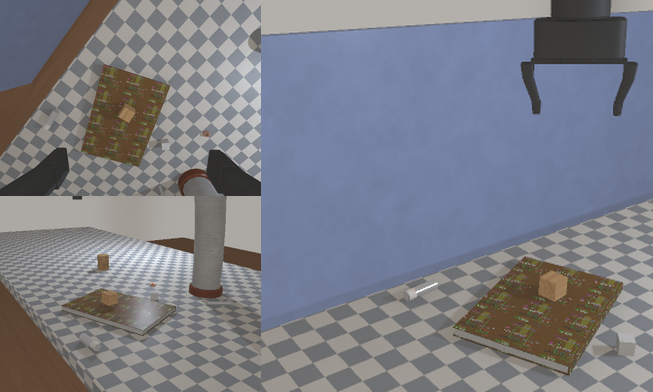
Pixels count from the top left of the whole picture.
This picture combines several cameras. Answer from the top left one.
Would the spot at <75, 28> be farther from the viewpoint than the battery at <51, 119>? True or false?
true
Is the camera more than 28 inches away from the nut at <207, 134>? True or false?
false
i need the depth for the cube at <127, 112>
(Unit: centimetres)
31.1 centimetres, roughly.
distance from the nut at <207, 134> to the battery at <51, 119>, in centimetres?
Approximately 37.0 centimetres.
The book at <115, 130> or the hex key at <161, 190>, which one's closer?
The book, by the look of it.
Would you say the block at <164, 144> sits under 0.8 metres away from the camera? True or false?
true
